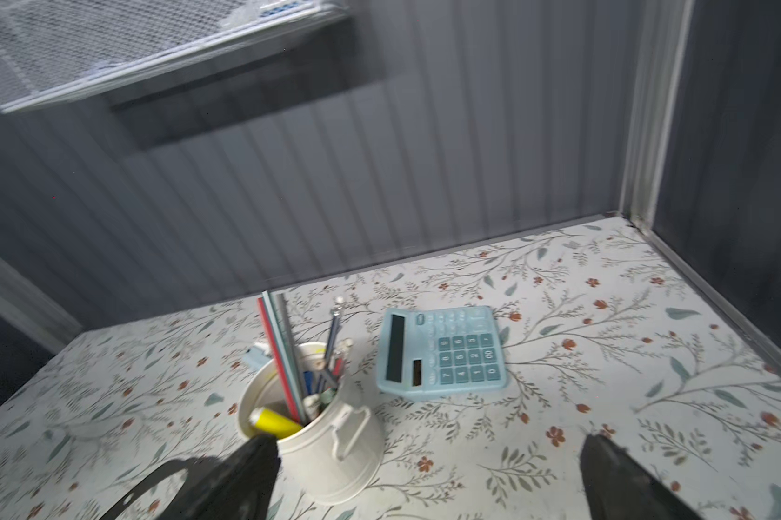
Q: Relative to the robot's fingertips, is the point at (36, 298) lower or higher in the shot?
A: higher
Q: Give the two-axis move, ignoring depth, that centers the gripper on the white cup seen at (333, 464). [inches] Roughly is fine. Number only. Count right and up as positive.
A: [-3, -7]
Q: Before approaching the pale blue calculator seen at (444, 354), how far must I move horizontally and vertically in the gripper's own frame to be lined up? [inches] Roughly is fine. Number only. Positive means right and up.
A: [1, -6]
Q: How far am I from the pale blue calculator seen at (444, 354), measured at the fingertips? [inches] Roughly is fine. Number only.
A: 11
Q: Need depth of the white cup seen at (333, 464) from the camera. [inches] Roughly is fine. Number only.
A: 11
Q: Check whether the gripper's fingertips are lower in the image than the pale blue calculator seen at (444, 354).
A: yes
